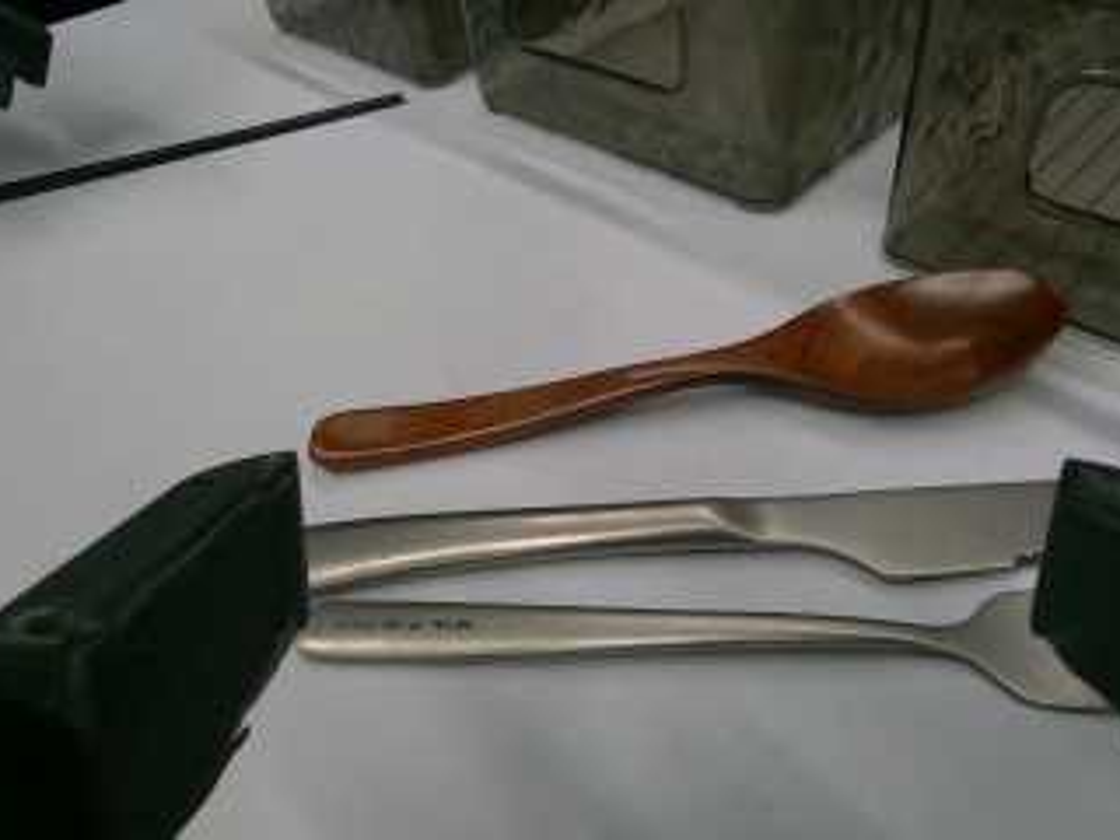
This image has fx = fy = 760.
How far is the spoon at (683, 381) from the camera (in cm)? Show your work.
Actual size ≈ 17.9 cm
Opposite edges: (314, 443), (1067, 317)
Size in the image = √((1067 - 314)² + (443 - 317)²) = 763 px
Depth = focal length · actual size / size in the image = 760 · 17.9 / 763 = 17.8 cm
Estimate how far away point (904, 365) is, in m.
0.175
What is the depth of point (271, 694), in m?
0.150
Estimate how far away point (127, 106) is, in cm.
36.7
